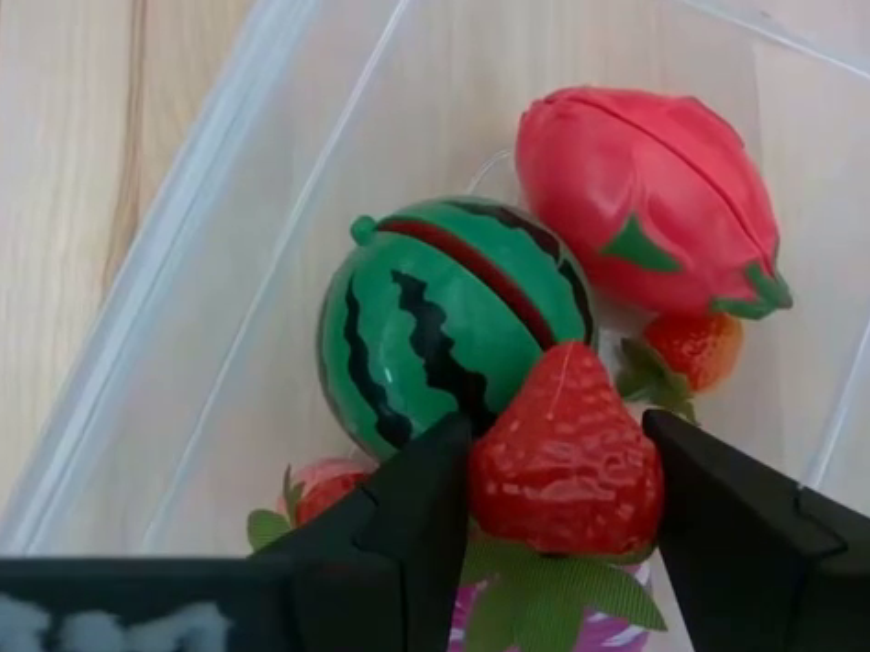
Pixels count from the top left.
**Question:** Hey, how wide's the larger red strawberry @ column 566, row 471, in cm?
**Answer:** about 3 centimetres

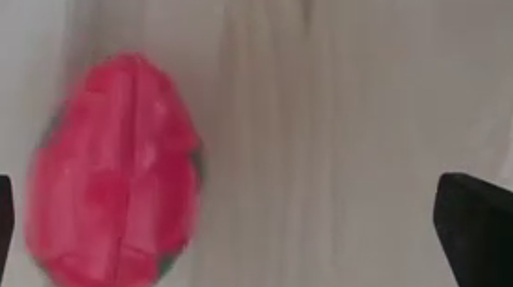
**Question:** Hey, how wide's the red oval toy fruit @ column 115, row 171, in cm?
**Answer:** about 5 centimetres

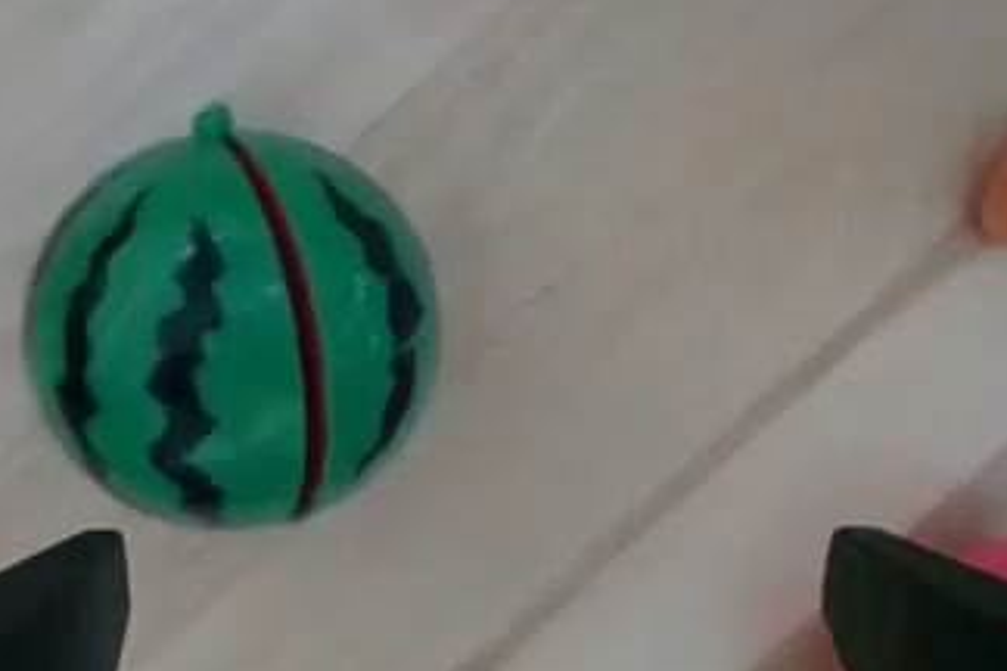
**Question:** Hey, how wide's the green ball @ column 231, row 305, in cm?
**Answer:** about 6 centimetres

